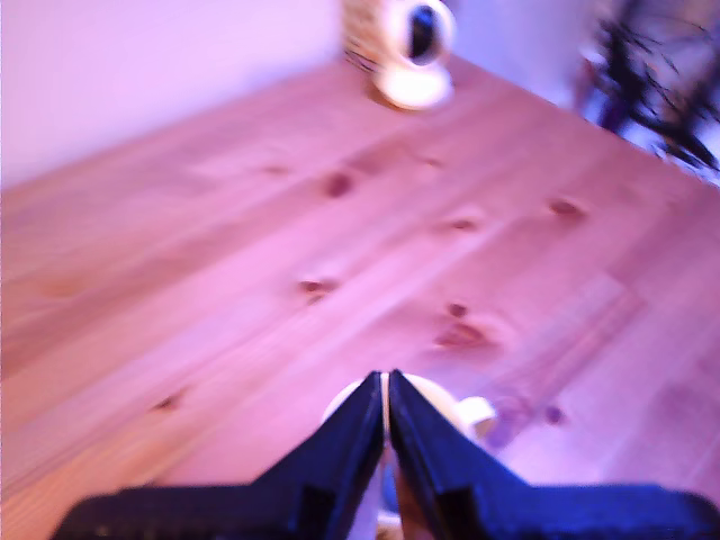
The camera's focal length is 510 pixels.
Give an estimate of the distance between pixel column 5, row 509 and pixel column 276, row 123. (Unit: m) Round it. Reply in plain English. Roughly 0.48 m.
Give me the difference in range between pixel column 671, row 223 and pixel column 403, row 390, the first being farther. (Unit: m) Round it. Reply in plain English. Depth difference is 0.40 m.
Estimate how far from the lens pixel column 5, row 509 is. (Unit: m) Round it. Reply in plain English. The depth is 0.33 m.
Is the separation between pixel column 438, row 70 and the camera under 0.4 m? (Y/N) N
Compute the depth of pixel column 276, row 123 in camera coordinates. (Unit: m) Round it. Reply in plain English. Its depth is about 0.64 m.
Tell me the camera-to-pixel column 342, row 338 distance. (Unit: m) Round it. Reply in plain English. Maybe 0.42 m.
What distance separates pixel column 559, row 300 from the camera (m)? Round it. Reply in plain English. 0.44 m from the camera.
